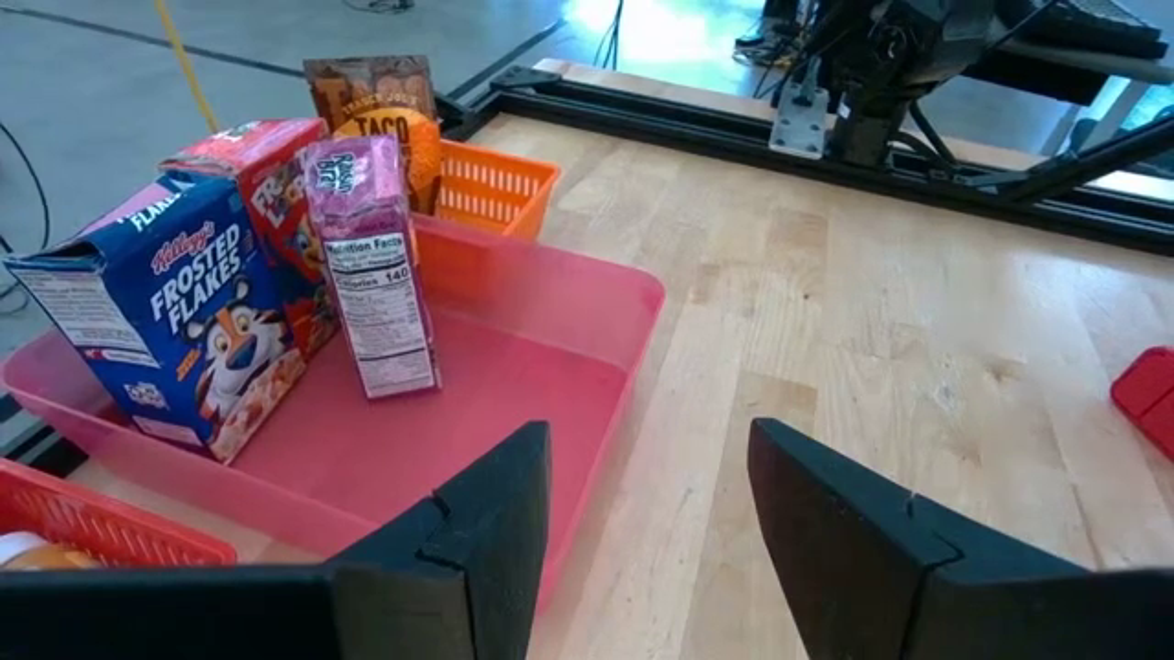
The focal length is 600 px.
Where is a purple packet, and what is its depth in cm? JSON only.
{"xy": [360, 217], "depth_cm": 24.8}
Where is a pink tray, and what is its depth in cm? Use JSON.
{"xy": [543, 330], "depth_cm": 37.4}
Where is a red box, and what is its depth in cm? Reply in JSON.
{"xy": [246, 154], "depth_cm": 27.4}
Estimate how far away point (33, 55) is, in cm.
264.5
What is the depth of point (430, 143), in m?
0.413
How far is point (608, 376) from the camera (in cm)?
35.8
